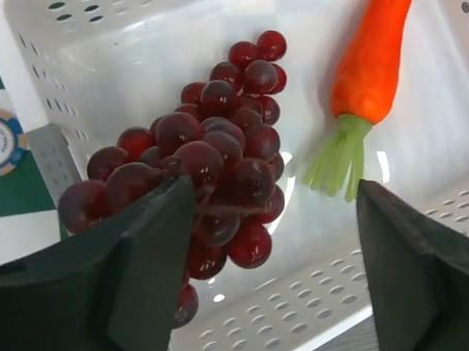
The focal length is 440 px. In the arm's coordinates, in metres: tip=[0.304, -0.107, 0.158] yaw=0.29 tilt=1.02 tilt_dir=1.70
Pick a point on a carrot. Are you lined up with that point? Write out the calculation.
Carrot: pixel (366, 74)
Going straight down, the gripper lands at: (256, 185)
Offset right in the image ≈ 0.085 m
Offset up in the image ≈ 0.069 m
Image right, in the arm's axes = (cos(yaw), sin(yaw)) = (cos(0.29), sin(0.29)) = (0.958, 0.286)
Image up, in the arm's axes = (-sin(yaw), cos(yaw)) = (-0.286, 0.958)
Move = offset right * image right + offset up * image up = 0.085 * (0.958, 0.286) + 0.069 * (-0.286, 0.958) = (0.062, 0.090) m
Target = tip + move = (0.304, -0.107) + (0.062, 0.090) = (0.366, -0.017) m
Length of the move = sqrt(0.062^2 + 0.090^2) = 0.109 m
Lined up (within 0.02 m)? 0.109 >= 0.02, so no
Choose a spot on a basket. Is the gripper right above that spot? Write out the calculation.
Basket: pixel (113, 25)
Going straight down, the gripper lands at: (256, 185)
Offset right in the image ≈ -0.067 m
Offset up in the image ≈ 0.097 m
Image right, in the arm's axes = (cos(yaw), sin(yaw)) = (cos(0.29), sin(0.29)) = (0.958, 0.286)
Image up, in the arm's axes = (-sin(yaw), cos(yaw)) = (-0.286, 0.958)
Move = offset right * image right + offset up * image up = -0.067 * (0.958, 0.286) + 0.097 * (-0.286, 0.958) = (-0.092, 0.074) m
Target = tip + move = (0.304, -0.107) + (-0.092, 0.074) = (0.212, -0.033) m
Length of the move = sqrt((-0.092)^2 + 0.074^2) = 0.118 m
Lined up (within 0.02 m)? 0.118 >= 0.02, so no
